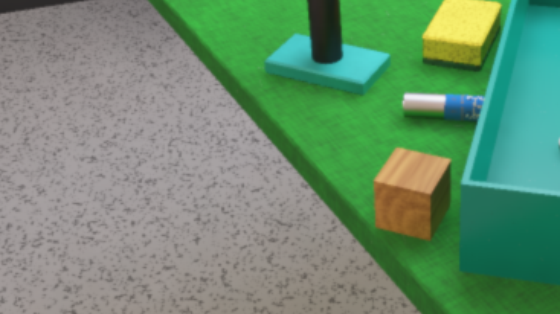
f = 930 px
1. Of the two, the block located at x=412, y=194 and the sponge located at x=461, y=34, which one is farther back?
The sponge
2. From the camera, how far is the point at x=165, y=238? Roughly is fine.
82 in
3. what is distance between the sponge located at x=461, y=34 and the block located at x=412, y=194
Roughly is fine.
10 in
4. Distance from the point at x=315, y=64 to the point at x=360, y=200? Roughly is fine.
7 in
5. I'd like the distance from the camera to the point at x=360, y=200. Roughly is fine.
27 in
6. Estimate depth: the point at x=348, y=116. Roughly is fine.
31 in
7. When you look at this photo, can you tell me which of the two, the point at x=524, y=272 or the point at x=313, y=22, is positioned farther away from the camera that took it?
The point at x=313, y=22
